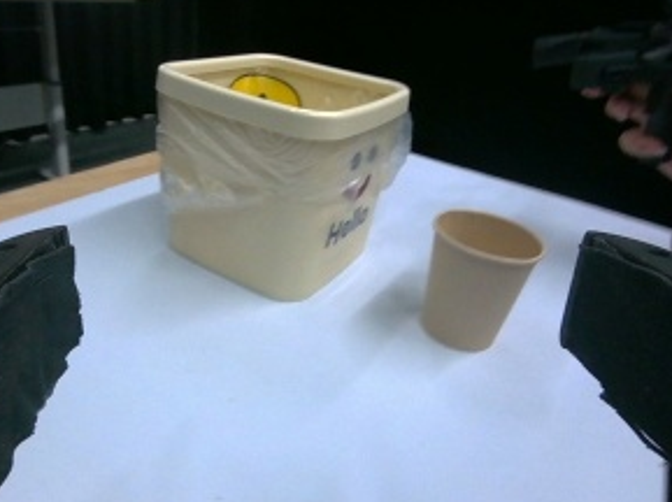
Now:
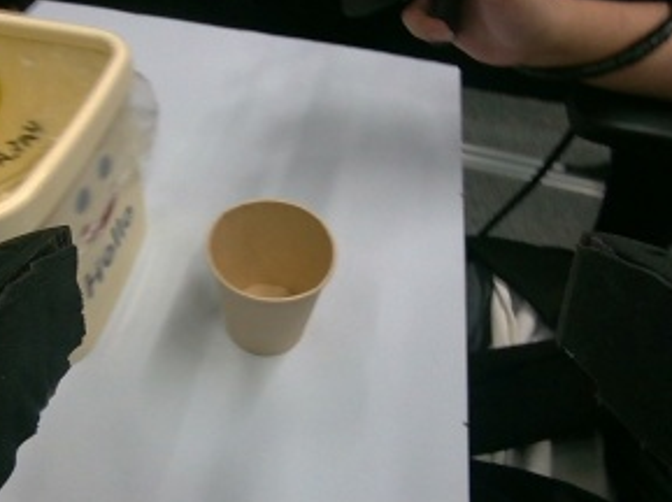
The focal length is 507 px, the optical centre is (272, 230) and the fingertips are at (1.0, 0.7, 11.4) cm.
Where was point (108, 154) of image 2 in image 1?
[378, 145]
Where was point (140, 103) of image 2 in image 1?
[403, 132]
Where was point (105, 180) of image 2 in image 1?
[369, 163]
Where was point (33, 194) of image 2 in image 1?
[336, 117]
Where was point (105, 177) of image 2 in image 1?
[370, 161]
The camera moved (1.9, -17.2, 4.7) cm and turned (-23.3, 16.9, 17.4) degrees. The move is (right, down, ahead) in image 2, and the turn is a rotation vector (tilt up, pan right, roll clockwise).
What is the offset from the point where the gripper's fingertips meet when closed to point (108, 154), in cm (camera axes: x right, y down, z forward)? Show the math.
Match in image 1: (378, 145)
Lens distortion: small
Corrected for the turn = (378, 145) rotated by (23.3, -16.9, -17.4) degrees = (161, -103)
Shift in y = -103 − 154 = -257 px
Pixels from centre = -103 − 230 = -333 px
Depth = (focal length × move down − pixels from centre × move ahead) ÷ shift = (507 × (-17.2) − (-333) × 4.7) ÷ (-257) = (-8720.4 − (-1565.1)) ÷ (-257) = -7155.3 ÷ (-257) = 27.8 cm
Right of the camera = (x − centre x) × depth ÷ focal length = (108 − 272) × 27.8 ÷ 507 = -9.0 cm
Down from the camera = (y − centre y) × depth ÷ focal length = (154 − 230) × 27.8 ÷ 507 = -4.2 cm
Offset = (right, down, depth) − fingertips = (-9.0, -4.2, 27.8) − (1.0, 0.7, 11.4) = (-10.0, -4.9, 16.4) cm
If I closed now, would that point be between the fingertips? no
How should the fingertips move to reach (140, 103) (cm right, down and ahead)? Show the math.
Match in image 1: (403, 132)
Lens distortion: small
Corrected for the turn = (403, 132) rotated by (23.3, -16.9, -17.4) degrees = (185, -126)
Shift in y = -126 − 103 = -229 px
Pixels from centre = -126 − 230 = -356 px
Depth = (focal length × move down − pixels from centre × move ahead) ÷ shift = (507 × (-17.2) − (-356) × 4.7) ÷ (-229) = (-8720.4 − (-1673.2)) ÷ (-229) = -7047.2 ÷ (-229) = 30.8 cm
Right of the camera = (x − centre x) × depth ÷ focal length = (140 − 272) × 30.8 ÷ 507 = -8.0 cm
Down from the camera = (y − centre y) × depth ÷ focal length = (103 − 230) × 30.8 ÷ 507 = -7.7 cm
Offset = (right, down, depth) − fingertips = (-8.0, -7.7, 30.8) − (1.0, 0.7, 11.4) = (-9.0, -8.4, 19.4) cm
If I closed now, would that point be between the fingertips? no
